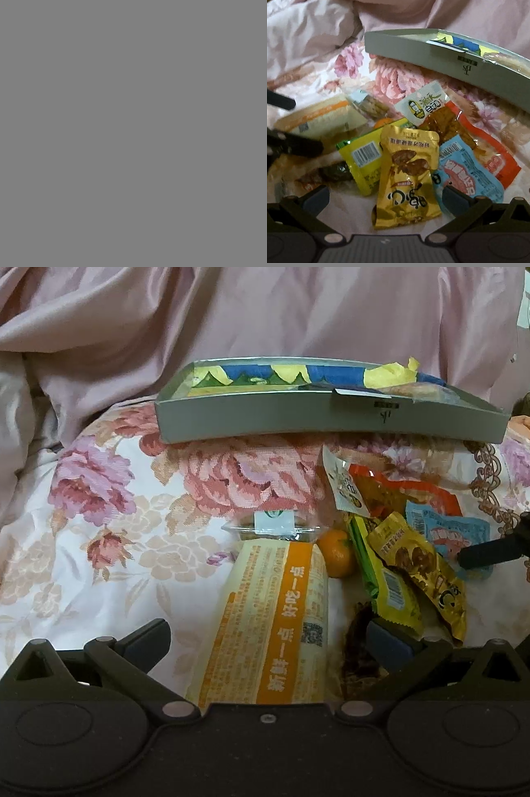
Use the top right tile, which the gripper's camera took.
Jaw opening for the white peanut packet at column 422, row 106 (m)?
0.034 meters

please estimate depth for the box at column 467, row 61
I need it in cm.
16.1 centimeters

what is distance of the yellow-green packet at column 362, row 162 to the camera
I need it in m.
0.166 meters

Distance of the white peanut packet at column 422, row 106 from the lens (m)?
0.211 meters

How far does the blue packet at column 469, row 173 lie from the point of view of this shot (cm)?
15.6 centimeters

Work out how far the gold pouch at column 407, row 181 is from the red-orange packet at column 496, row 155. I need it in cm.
11.6 centimeters

